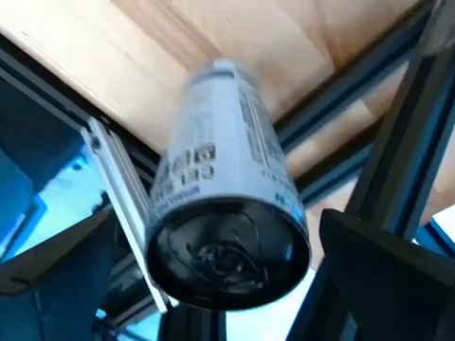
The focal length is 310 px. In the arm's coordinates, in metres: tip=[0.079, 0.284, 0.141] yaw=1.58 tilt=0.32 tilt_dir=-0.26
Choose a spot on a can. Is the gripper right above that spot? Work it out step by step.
Can: pixel (228, 245)
Spot straight below the gripper: (224, 223)
Offset right in the picture ≈ 0.002 m
Offset up in the picture ≈ -0.002 m
Picture right, in the arm's axes = (cos(yaw), sin(yaw)) = (cos(1.58), sin(1.58)) = (-0.009, 1.000)
Picture up, in the arm's axes = (-sin(yaw), cos(yaw)) = (-1.000, -0.009)
Move = offset right × picture right + offset up × picture up = 0.002 × (-0.009, 1.000) + (-0.002) × (-1.000, -0.009) = (0.002, 0.002) m
Target = tip + move = (0.079, 0.284) + (0.002, 0.002) = (0.081, 0.286) m
Length of the move = √(0.002² + 0.002²) = 0.003 m
Lined up (within 0.02 m)? 0.003 < 0.02, so yes
